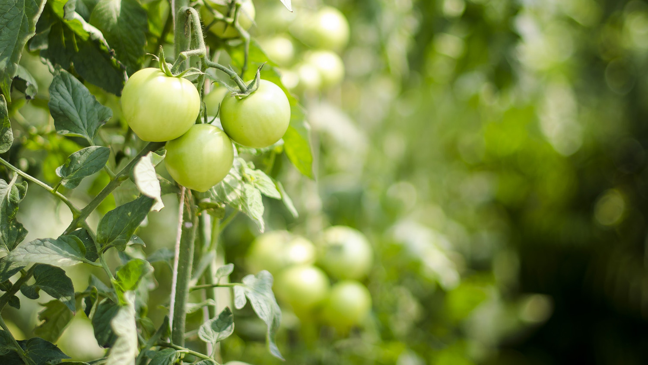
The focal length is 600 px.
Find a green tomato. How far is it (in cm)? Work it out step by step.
Pixel: (159, 105)
Edge pixels: (122, 94), (197, 116)
Size in pixels = √((197 − 122)² + (116 − 94)²) = 78 px
Real size ≈ 6.0 cm
Depth = focal length × real size / size in pixels = 600 × 6.0 / 78 = 46.2 cm
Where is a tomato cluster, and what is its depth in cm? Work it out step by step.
Pixel: (201, 142)
Edge pixels: (124, 113), (283, 134)
Size in pixels = √((283 − 124)² + (134 − 113)²) = 160 px
Real size ≈ 12.9 cm
Depth = focal length × real size / size in pixels = 600 × 12.9 / 160 = 48.4 cm
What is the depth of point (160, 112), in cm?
45.9
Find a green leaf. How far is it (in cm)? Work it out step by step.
Pixel: (262, 305)
Edge pixels: (251, 275), (282, 359)
Size in pixels = √((282 − 251)² + (359 − 275)²) = 90 px
Real size ≈ 8.1 cm
Depth = focal length × real size / size in pixels = 600 × 8.1 / 90 = 54.0 cm
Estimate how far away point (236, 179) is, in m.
0.545
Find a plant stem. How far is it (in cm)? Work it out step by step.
Pixel: (184, 270)
Edge pixels: (176, 343), (189, 191)
Size in pixels = √((189 − 176)² + (343 − 191)²) = 153 px
Real size ≈ 13.5 cm
Depth = focal length × real size / size in pixels = 600 × 13.5 / 153 = 52.9 cm
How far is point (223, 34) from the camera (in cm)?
61.9
